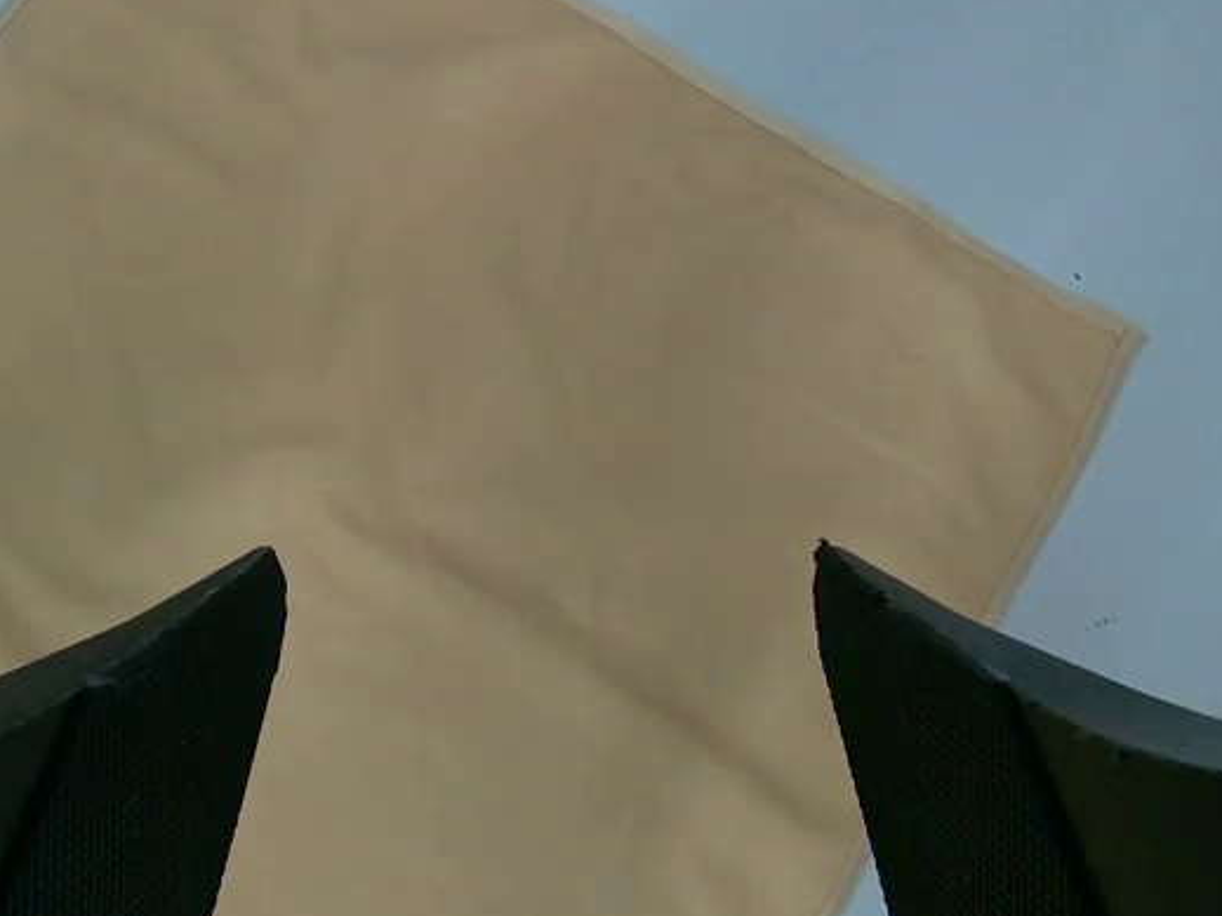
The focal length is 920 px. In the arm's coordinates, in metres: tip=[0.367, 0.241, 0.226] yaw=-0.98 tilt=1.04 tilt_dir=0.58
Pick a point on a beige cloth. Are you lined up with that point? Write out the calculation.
Beige cloth: pixel (300, 236)
Going straight down, the gripper lands at: (539, 576)
Error right in the image ≈ -0.095 m
Error up in the image ≈ 0.136 m
Image right, in the arm's axes = (cos(yaw), sin(yaw)) = (cos(-0.98), sin(-0.98)) = (0.557, -0.830)
Image up, in the arm's axes = (-sin(yaw), cos(yaw)) = (0.830, 0.557)
Move = error right × image right + error up × image up = -0.095 × (0.557, -0.830) + 0.136 × (0.830, 0.557) = (0.060, 0.155) m
Target = tip + move = (0.367, 0.241) + (0.060, 0.155) = (0.427, 0.396) m
Distance to move = √(0.060² + 0.155²) = 0.166 m
Lined up (within 0.02 m)? 0.166 ≥ 0.02, so no
